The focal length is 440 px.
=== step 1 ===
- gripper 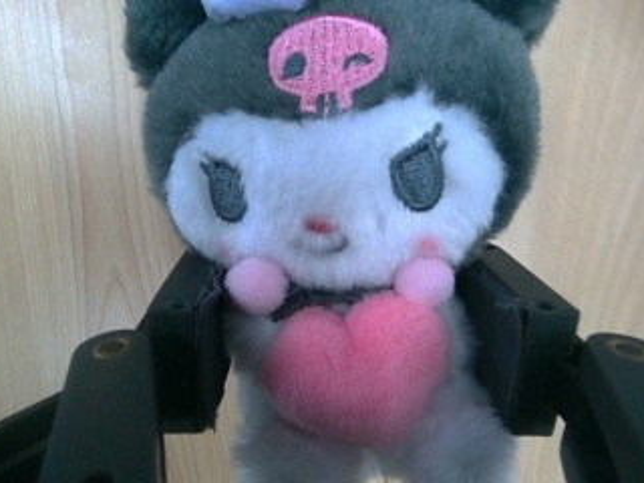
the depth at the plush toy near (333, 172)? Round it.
Approximately 7 centimetres
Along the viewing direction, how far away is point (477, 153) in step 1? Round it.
Approximately 7 centimetres
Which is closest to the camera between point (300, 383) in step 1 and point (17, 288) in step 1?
Point (300, 383) in step 1
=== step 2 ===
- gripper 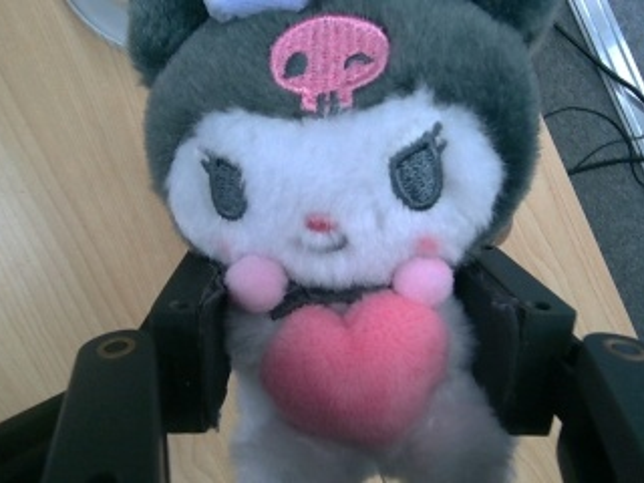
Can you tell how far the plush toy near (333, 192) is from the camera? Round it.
Approximately 7 centimetres
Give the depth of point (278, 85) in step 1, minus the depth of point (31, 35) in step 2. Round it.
-23 centimetres
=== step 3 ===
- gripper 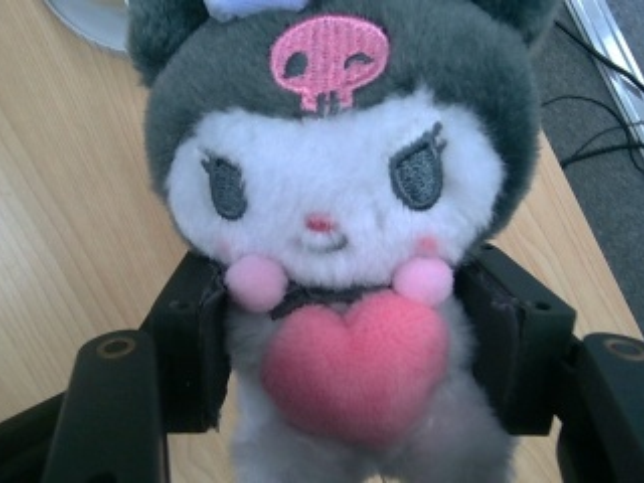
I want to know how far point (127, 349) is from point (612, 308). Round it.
Approximately 42 centimetres
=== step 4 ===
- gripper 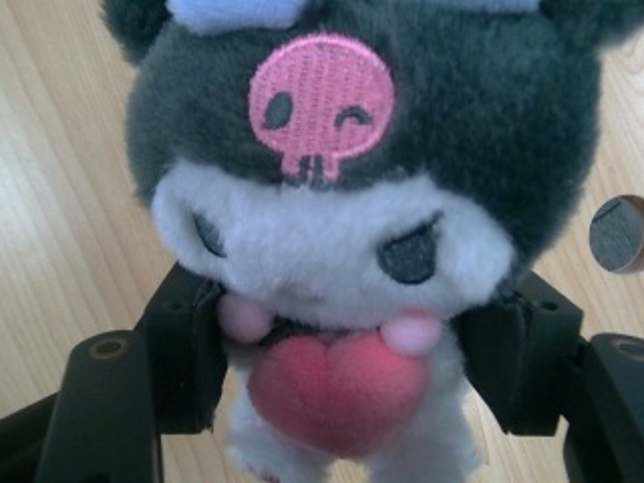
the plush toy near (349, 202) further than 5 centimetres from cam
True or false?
True
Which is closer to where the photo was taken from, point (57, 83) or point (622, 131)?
Point (57, 83)
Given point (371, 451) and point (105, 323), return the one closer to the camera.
Point (371, 451)
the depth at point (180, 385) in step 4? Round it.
Approximately 7 centimetres
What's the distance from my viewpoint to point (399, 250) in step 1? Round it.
Approximately 8 centimetres
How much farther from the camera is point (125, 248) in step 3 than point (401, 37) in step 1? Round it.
25 centimetres
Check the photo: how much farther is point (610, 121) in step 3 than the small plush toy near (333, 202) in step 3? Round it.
Approximately 97 centimetres
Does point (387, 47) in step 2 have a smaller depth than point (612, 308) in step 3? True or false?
True
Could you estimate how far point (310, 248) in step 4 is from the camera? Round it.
Approximately 7 centimetres
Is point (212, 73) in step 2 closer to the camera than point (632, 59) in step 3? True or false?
True
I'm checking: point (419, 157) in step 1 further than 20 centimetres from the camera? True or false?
False
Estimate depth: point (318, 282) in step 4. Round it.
Approximately 7 centimetres
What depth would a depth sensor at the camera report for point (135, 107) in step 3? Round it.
Approximately 32 centimetres
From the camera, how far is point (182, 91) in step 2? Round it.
Approximately 7 centimetres
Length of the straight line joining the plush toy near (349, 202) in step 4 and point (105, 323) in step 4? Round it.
Approximately 23 centimetres
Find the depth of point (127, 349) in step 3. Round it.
Approximately 7 centimetres
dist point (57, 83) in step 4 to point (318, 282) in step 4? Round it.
Approximately 24 centimetres
